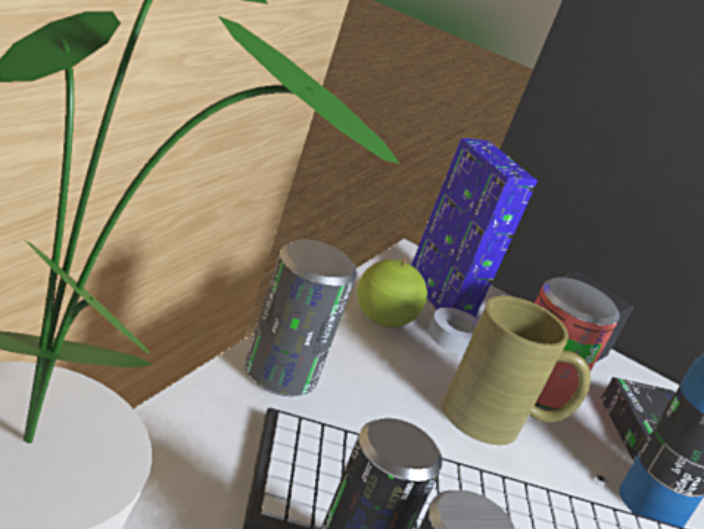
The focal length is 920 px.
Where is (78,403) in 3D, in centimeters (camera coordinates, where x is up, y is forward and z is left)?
(-7.9, 51.9, 15.5)

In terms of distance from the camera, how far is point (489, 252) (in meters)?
0.955

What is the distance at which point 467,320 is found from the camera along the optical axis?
96.6 centimetres

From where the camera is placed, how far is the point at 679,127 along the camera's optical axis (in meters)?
1.258

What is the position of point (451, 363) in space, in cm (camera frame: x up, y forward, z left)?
(-9.7, 91.9, -9.7)

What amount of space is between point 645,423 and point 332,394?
0.976ft

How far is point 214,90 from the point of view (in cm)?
92.4

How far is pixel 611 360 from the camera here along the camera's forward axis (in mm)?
1029

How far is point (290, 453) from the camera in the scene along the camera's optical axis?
0.701 metres

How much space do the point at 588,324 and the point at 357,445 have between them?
0.362m

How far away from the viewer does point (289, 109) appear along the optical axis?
1090 millimetres

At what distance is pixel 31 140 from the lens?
2.368 feet
